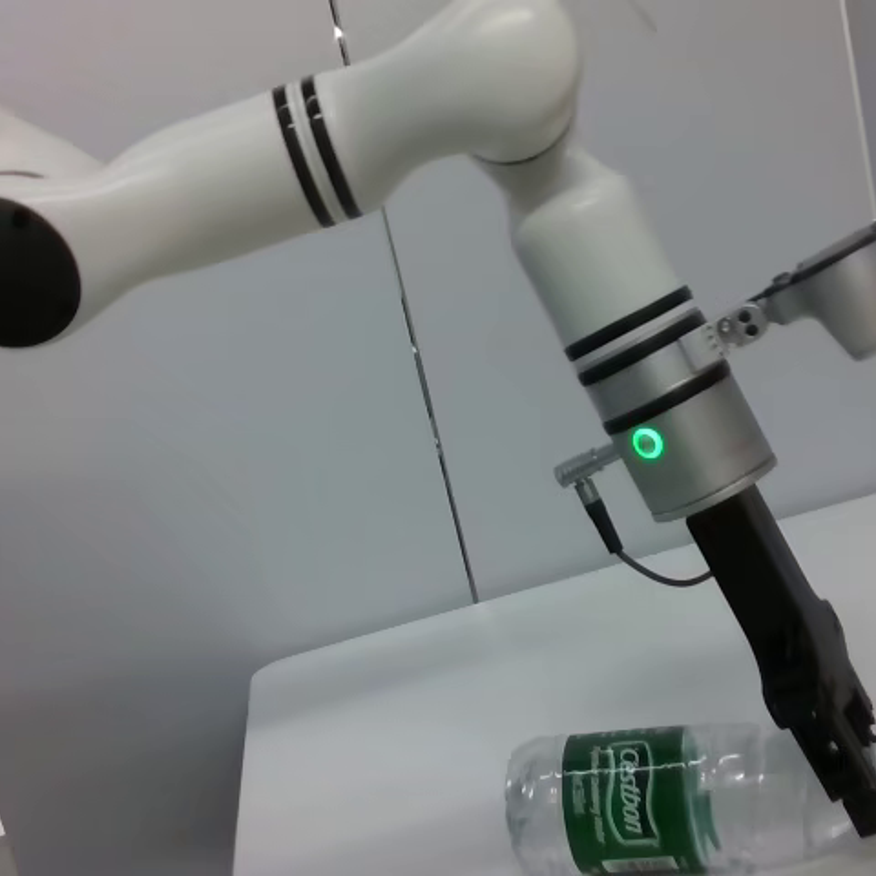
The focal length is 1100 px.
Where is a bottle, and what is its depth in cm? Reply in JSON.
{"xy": [714, 798], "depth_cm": 47.1}
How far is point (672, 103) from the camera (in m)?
0.885
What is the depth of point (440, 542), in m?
0.921
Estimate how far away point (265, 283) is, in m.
0.861
